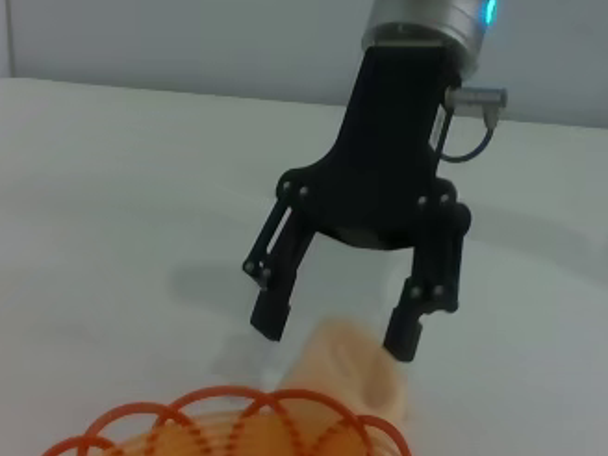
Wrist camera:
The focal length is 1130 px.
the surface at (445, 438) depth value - 50.0 cm
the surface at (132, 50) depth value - 94.7 cm
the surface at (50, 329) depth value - 57.1 cm
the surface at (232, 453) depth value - 44.4 cm
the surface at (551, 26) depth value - 89.4 cm
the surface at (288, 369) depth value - 54.7 cm
